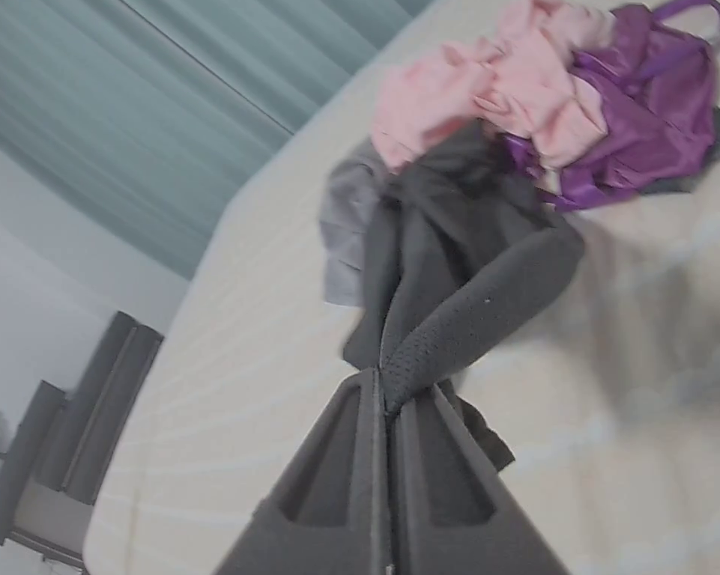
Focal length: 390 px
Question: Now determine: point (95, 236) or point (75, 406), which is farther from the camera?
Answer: Point (95, 236)

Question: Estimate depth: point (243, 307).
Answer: About 0.799 metres

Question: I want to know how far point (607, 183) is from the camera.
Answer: About 0.247 metres

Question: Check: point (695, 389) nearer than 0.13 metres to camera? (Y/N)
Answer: N

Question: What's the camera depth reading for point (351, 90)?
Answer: About 1.069 metres

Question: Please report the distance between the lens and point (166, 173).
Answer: About 1.975 metres

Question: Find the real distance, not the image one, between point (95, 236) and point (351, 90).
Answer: About 2.272 metres

